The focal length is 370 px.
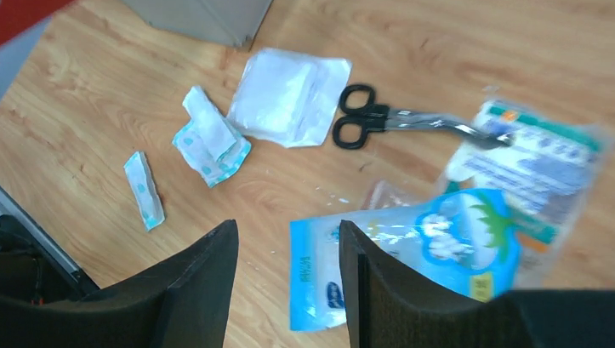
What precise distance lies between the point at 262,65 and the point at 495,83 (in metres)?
0.210

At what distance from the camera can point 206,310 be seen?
3.89 inches

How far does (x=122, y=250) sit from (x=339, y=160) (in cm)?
25.1

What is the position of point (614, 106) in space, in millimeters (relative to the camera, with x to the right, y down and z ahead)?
(226, -49, 271)

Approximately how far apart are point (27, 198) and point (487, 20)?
1.814ft

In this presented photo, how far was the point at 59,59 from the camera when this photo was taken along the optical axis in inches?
19.72

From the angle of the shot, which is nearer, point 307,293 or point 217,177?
point 307,293

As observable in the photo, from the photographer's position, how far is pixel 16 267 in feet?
1.215

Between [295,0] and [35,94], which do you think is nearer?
[295,0]

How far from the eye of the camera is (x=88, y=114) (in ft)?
1.490

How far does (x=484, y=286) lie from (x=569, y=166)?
108mm

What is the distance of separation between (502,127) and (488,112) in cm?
1.6

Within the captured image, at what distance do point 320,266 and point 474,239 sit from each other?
0.115 meters

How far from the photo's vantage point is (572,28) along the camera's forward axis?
0.964 ft

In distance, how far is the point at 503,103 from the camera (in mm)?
293

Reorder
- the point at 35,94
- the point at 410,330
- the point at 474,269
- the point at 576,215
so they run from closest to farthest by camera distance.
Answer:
the point at 410,330 → the point at 474,269 → the point at 576,215 → the point at 35,94

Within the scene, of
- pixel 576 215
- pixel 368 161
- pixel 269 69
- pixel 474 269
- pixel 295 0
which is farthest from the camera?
pixel 295 0

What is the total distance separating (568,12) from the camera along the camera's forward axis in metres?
0.298

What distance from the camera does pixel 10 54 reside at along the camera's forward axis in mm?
547

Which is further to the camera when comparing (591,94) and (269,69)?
(269,69)

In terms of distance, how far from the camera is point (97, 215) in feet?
1.337

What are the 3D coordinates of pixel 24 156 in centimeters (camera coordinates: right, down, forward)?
(-37.7, -2.4, 47.7)

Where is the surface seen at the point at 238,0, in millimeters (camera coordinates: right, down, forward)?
(-66, -167, 353)
